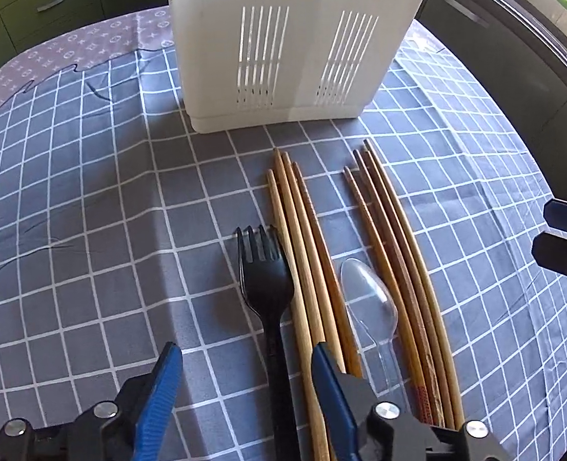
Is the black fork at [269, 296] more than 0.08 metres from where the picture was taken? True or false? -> true
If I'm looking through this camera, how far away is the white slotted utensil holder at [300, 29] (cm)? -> approximately 14.5 centimetres
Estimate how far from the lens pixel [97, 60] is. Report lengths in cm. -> approximately 23.5 centimetres
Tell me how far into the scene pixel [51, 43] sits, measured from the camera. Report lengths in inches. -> approximately 9.8 inches
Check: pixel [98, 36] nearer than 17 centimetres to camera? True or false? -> false
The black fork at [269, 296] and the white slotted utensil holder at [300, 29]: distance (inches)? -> approximately 5.7 inches
